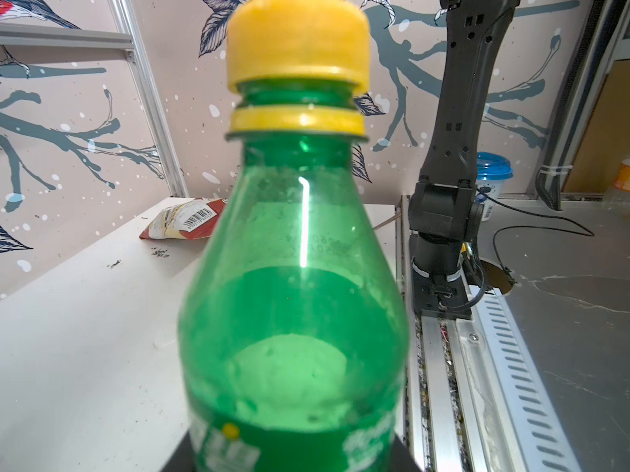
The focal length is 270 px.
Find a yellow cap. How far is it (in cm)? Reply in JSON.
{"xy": [301, 39], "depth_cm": 5.8}
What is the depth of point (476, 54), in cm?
28.2
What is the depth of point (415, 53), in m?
0.56
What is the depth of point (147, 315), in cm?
44.1
